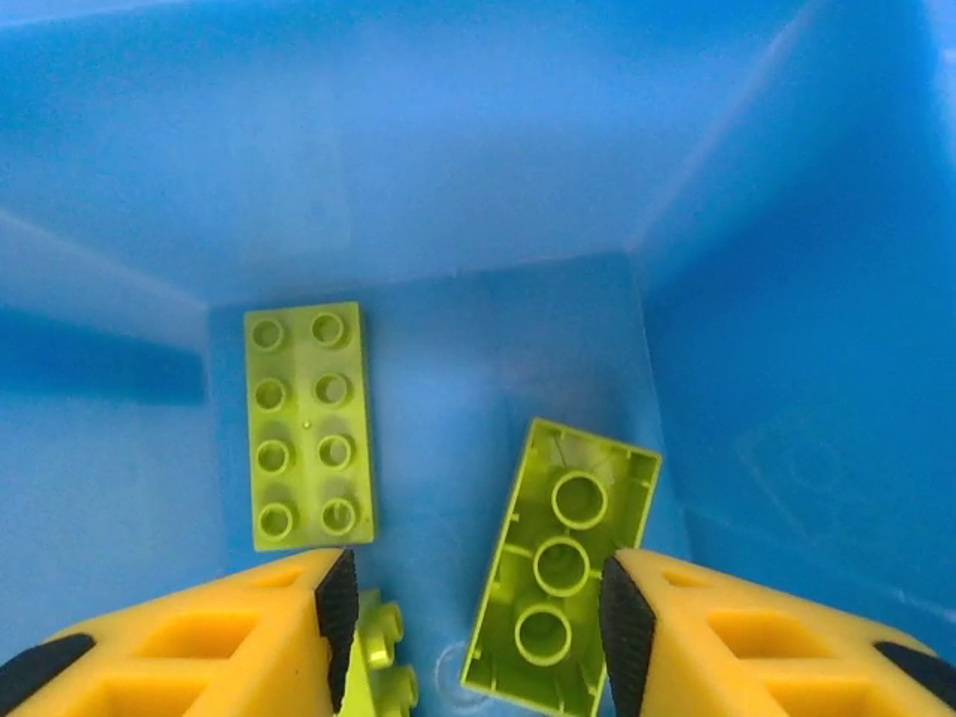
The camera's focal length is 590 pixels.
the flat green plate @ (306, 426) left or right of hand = Left
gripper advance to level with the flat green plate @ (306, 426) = 6.1 centimetres
